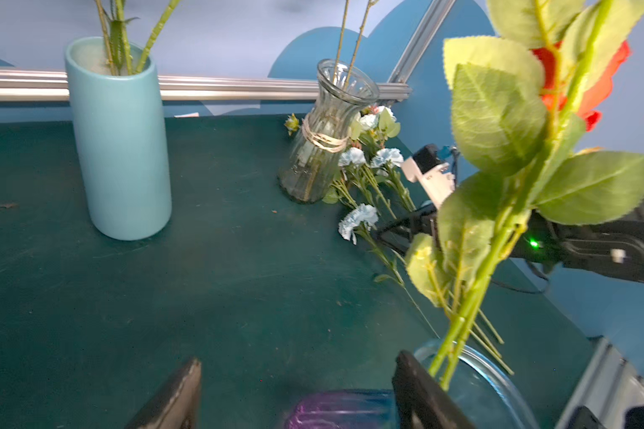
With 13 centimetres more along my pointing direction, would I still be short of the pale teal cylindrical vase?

yep

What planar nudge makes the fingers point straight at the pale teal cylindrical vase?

16 centimetres to the left / 3 centimetres up

